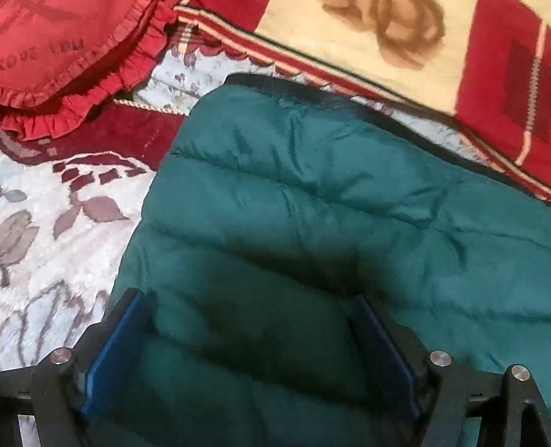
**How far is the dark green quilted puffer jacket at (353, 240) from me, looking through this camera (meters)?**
0.119

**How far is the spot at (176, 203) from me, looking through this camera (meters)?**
0.127

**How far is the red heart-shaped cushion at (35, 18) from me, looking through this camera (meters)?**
0.228

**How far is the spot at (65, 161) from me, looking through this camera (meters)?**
0.302

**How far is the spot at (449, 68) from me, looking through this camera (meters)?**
0.326

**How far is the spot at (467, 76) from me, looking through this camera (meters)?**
0.326

